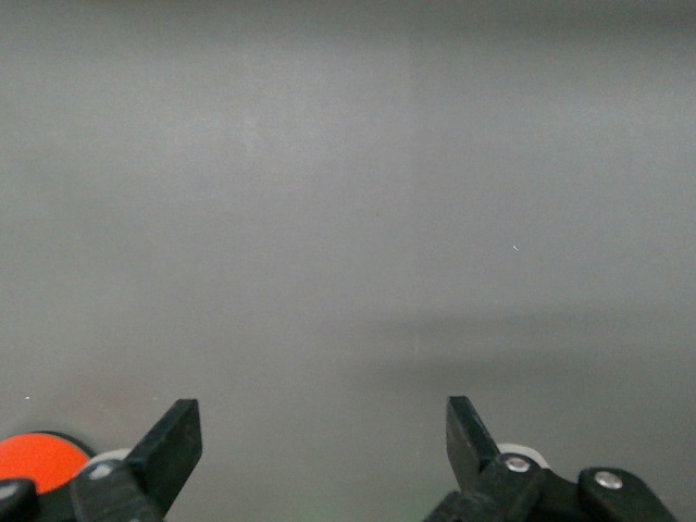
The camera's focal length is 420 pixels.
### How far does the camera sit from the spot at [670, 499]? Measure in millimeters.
It's roughly 613 millimeters from the lens.

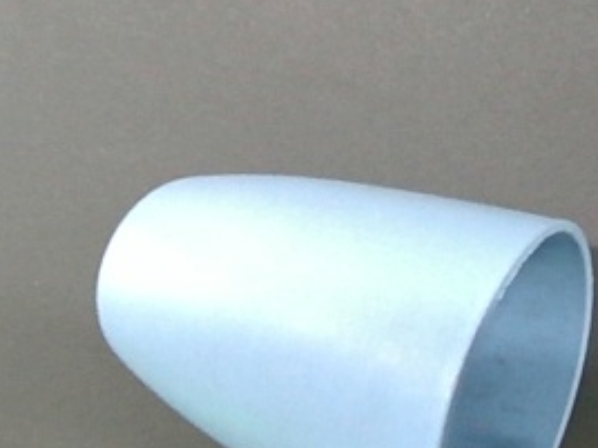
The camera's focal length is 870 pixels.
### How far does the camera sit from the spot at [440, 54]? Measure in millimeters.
It's roughly 229 millimeters from the lens.

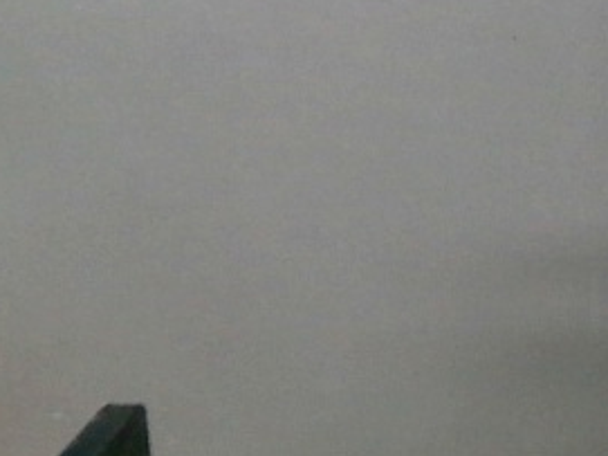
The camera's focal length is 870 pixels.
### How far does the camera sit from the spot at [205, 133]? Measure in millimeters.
It's roughly 592 millimeters from the lens.

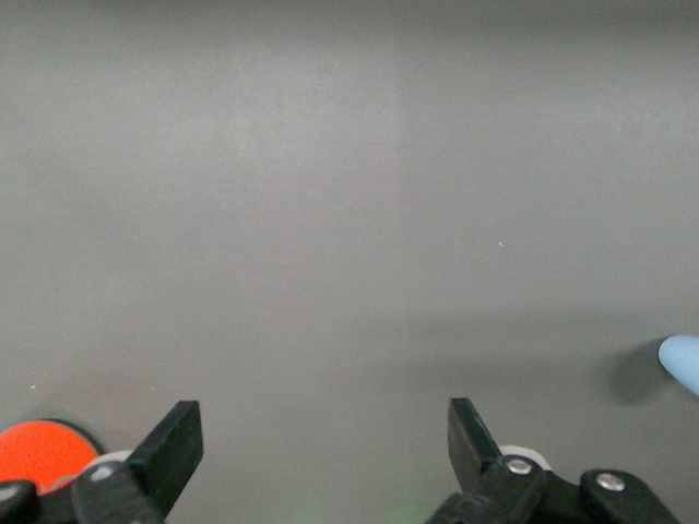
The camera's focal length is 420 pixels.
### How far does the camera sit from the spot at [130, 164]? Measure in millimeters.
It's roughly 579 millimeters from the lens.

